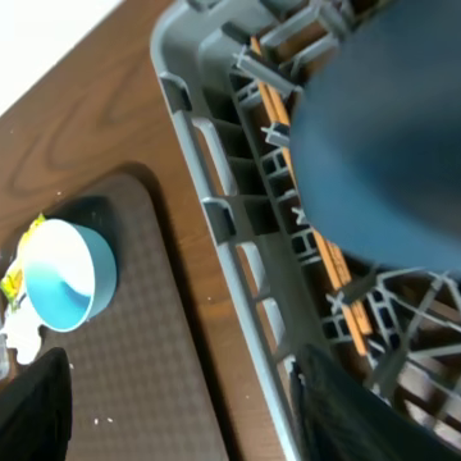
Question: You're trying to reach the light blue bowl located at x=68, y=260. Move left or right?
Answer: left

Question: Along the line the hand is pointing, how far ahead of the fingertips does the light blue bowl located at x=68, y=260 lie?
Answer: 35.6 cm

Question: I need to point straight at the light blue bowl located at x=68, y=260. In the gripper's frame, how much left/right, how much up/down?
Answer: left: 12.7 cm / down: 16.6 cm

